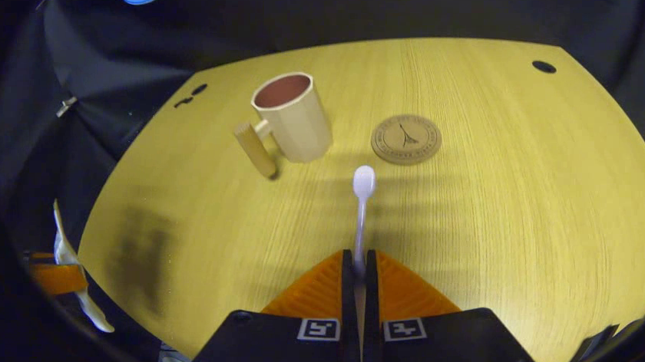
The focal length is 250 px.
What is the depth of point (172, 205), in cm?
29.6
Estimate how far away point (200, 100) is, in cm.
50.2
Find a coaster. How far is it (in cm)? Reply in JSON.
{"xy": [405, 135], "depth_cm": 30.4}
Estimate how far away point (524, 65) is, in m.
0.37
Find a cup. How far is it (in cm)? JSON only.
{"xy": [299, 139], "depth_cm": 27.3}
